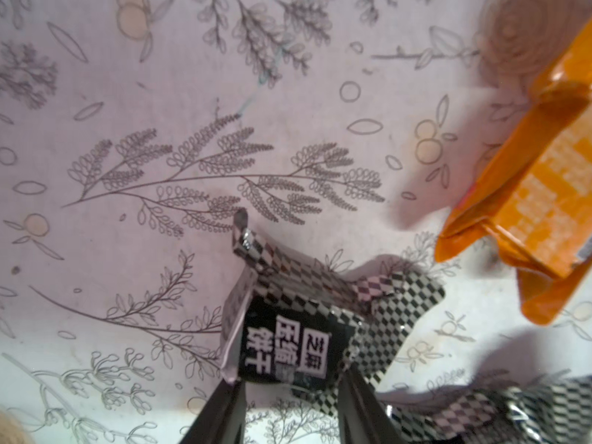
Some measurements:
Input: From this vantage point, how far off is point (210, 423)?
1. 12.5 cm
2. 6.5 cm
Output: 2. 6.5 cm
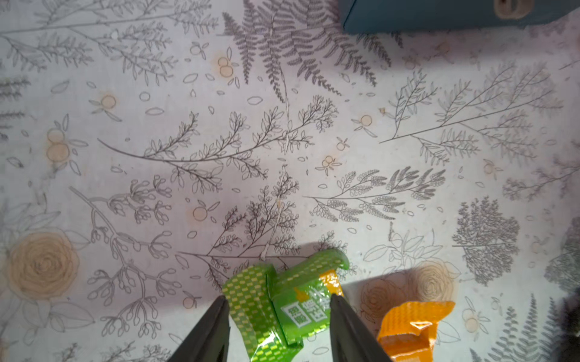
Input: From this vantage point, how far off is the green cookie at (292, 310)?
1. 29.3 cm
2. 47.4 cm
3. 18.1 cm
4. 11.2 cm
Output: 4. 11.2 cm
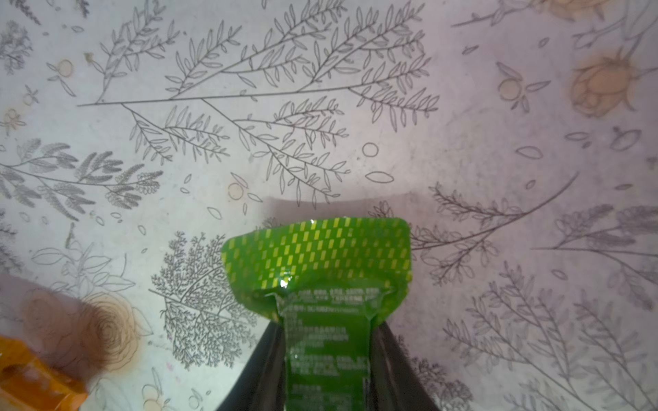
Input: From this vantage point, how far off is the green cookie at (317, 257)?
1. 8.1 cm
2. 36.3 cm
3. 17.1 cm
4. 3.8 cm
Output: 1. 8.1 cm
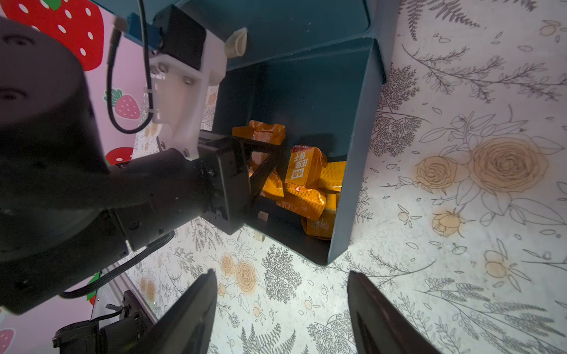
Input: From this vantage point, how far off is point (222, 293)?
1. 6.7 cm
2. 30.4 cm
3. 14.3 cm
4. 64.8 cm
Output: 2. 30.4 cm
